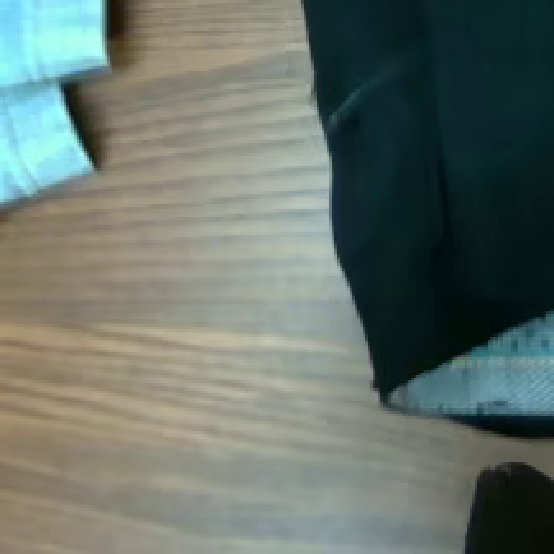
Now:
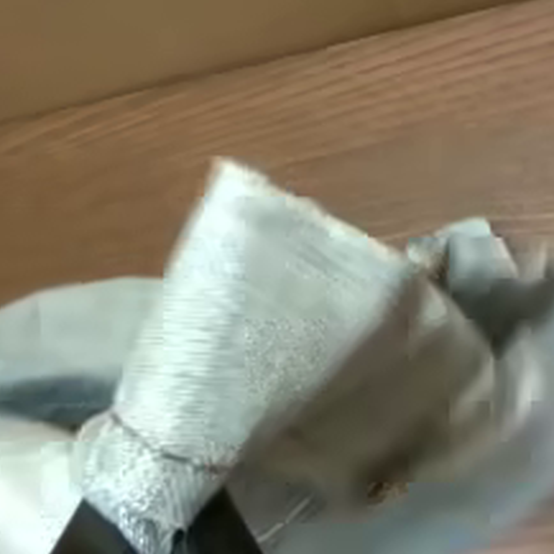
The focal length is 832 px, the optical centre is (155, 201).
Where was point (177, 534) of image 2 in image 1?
on the gripper
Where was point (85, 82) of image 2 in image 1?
out of view
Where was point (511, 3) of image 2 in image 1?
out of view
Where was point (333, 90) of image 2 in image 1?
out of view
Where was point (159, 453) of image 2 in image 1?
moved
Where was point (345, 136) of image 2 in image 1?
out of view
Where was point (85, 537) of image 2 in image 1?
on the gripper
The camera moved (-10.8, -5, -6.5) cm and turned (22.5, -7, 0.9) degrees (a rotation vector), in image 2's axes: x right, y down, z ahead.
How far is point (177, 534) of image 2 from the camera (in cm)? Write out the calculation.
Match in image 1: it moves with the camera, so can't triangulate
Depth ≈ 7.3 cm
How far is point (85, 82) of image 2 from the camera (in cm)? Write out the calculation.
Match in image 1: out of view, so can't triangulate
Depth ≈ 58.9 cm
